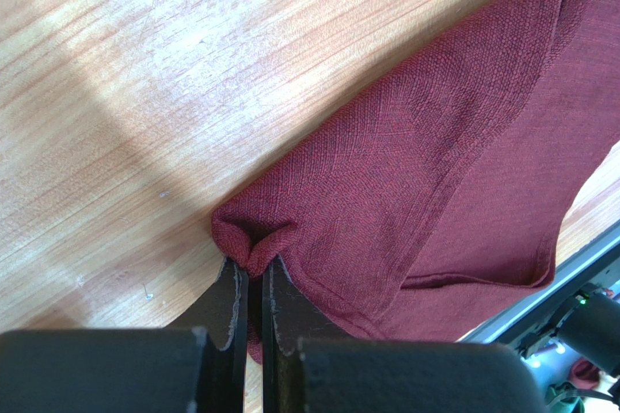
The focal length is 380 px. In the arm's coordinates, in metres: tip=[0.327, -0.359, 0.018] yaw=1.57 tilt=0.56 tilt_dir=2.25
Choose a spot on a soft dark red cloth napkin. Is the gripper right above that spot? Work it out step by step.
Soft dark red cloth napkin: at (407, 209)
Where the gripper would land: (249, 248)
Offset right in the picture ≈ 0.078 m
Offset up in the picture ≈ 0.004 m
Picture right, in the arm's axes = (cos(yaw), sin(yaw)) = (cos(1.57), sin(1.57)) = (0.001, 1.000)
Picture up, in the arm's axes = (-sin(yaw), cos(yaw)) = (-1.000, 0.001)
Move = offset right * picture right + offset up * picture up = 0.078 * (0.001, 1.000) + 0.004 * (-1.000, 0.001) = (-0.004, 0.078) m
Target = tip + move = (0.327, -0.359) + (-0.004, 0.078) = (0.323, -0.281) m
Length of the move = sqrt((-0.004)^2 + 0.078^2) = 0.078 m
Lined up (within 0.02 m)? 0.078 >= 0.02, so no
